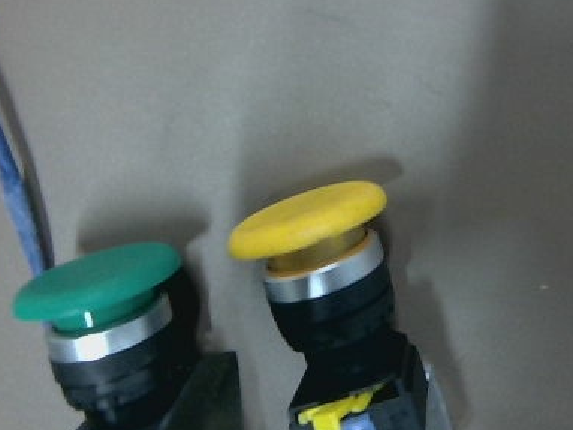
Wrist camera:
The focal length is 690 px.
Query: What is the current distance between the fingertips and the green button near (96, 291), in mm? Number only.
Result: 81
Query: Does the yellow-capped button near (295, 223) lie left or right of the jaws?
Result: left
